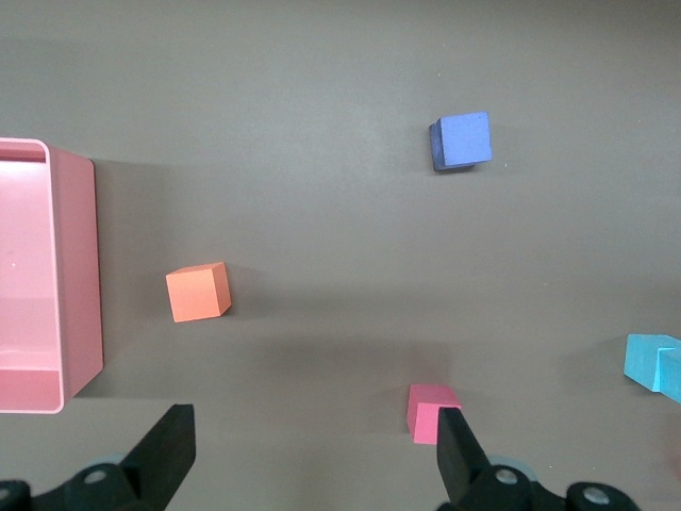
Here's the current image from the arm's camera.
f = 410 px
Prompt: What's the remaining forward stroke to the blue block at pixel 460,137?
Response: approx. 353 millimeters

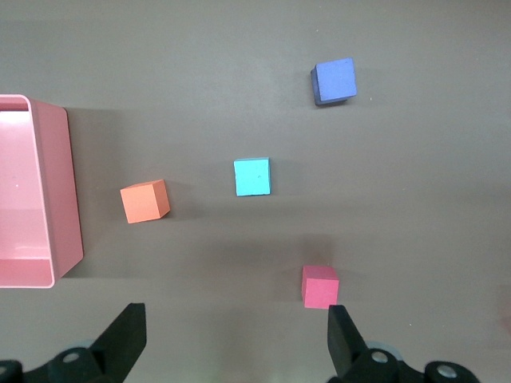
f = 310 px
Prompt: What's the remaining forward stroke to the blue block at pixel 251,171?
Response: approx. 365 millimeters

